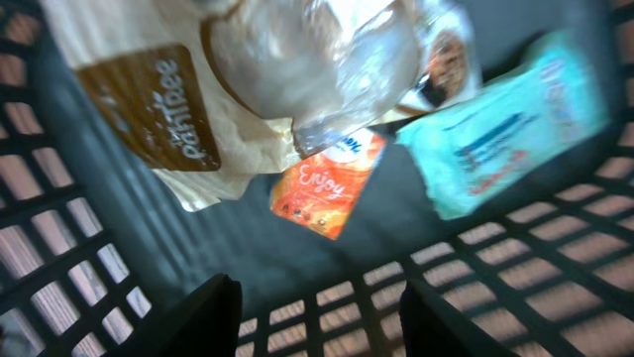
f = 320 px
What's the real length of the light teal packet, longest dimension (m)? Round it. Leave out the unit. 0.13
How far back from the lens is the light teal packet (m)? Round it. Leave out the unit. 0.20
